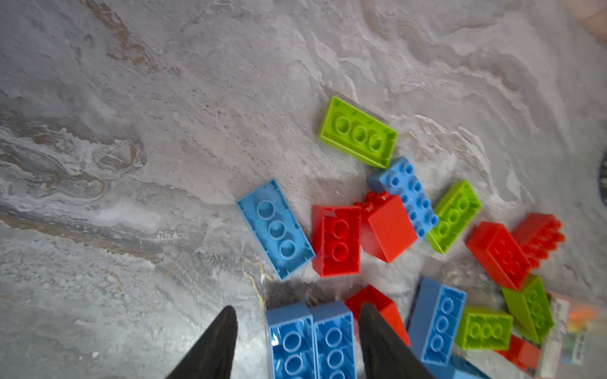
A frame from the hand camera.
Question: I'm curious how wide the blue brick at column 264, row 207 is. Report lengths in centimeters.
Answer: 3.2 cm

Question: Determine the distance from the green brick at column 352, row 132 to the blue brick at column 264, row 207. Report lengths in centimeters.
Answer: 8.9 cm

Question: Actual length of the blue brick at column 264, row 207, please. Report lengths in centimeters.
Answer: 6.5 cm

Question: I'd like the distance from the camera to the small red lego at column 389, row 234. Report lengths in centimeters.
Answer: 15.9 cm

